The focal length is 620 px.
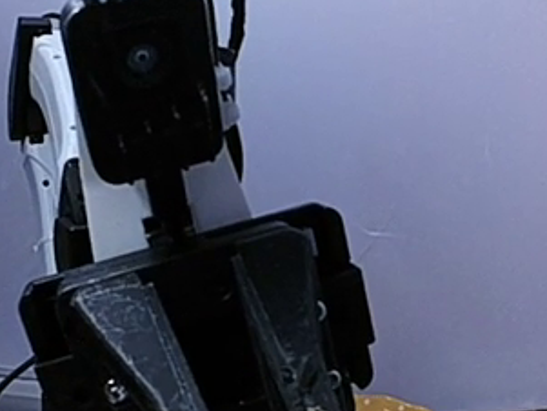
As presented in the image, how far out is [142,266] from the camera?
164 mm

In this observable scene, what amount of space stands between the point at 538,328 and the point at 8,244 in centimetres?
67.9

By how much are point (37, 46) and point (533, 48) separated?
1.786 feet

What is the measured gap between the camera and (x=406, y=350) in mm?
750

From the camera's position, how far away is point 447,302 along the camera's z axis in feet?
2.42

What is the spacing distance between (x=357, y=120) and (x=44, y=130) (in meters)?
0.35

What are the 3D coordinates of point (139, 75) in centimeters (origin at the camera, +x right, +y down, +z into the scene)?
(-3.3, -3.1, 14.5)

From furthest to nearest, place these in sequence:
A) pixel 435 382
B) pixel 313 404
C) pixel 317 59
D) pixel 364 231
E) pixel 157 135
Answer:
pixel 435 382, pixel 364 231, pixel 317 59, pixel 157 135, pixel 313 404

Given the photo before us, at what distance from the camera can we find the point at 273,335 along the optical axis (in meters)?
0.14

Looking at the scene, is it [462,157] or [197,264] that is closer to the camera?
[197,264]

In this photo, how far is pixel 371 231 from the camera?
0.72 metres

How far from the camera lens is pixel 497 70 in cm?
67.5

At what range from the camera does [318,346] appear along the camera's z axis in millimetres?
133

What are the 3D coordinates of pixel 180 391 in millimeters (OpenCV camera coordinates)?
(-20, 39, 124)

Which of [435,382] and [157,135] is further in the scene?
[435,382]

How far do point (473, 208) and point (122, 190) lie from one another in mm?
602

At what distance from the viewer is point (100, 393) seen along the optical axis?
0.550 feet

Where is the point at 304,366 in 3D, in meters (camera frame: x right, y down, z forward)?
(0.006, 0.034, 0.127)

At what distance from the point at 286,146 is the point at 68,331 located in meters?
0.54

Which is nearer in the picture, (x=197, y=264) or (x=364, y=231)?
(x=197, y=264)

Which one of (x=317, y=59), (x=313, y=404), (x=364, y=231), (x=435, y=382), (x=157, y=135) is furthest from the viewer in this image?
(x=435, y=382)

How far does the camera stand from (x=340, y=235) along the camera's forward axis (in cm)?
18.9

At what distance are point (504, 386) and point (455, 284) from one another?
17.6cm
